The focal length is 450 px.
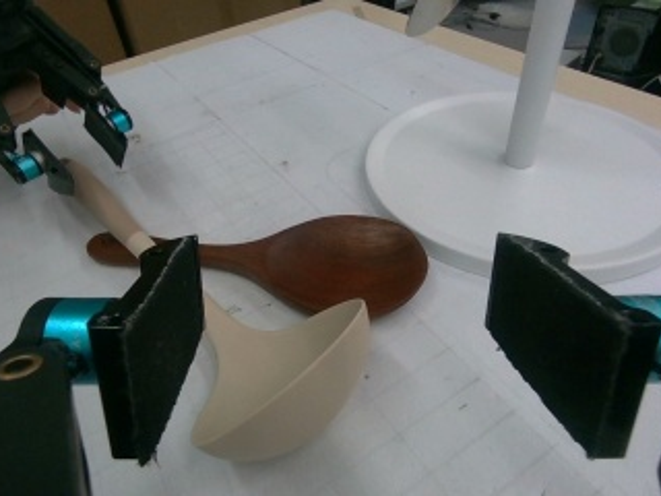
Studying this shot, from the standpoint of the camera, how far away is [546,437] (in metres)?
0.19

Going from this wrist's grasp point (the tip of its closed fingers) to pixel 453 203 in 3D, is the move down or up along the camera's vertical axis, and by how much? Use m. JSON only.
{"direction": "up", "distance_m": 0.034}

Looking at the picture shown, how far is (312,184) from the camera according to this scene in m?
0.33

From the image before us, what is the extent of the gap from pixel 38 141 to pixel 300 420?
232mm

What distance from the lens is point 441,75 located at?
44.8 centimetres

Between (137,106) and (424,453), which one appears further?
(137,106)

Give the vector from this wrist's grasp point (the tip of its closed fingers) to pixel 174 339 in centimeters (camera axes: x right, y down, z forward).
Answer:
(-3.1, 1.1, -2.8)

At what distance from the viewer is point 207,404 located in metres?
0.20

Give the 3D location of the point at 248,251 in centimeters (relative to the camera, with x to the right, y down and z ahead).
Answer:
(-4.8, 0.2, 26.2)

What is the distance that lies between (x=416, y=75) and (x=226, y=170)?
224 mm

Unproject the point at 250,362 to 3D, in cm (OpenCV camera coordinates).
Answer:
(-4.0, 5.7, 22.2)

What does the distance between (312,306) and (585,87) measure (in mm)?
373

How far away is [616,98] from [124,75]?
1.682 feet

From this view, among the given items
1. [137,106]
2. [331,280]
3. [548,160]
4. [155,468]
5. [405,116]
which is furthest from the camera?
[137,106]

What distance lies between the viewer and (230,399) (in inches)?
8.00

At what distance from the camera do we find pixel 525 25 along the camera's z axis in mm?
2262

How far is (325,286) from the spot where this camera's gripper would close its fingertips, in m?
0.13

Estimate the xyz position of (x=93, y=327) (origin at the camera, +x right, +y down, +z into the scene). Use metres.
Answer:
(-0.036, 0.012, 0.065)

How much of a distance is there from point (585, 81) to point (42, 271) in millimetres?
501

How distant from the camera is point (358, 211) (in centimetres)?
30.5

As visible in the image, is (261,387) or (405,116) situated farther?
(405,116)

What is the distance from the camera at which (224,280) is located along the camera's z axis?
10.50 inches

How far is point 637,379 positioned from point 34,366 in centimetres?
8.9

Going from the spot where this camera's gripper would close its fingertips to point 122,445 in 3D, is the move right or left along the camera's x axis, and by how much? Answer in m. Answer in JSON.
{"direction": "left", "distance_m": 0.034}

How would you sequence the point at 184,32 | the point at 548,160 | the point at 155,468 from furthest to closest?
the point at 184,32 → the point at 548,160 → the point at 155,468

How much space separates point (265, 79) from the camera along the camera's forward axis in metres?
0.47

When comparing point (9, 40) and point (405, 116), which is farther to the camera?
point (405, 116)
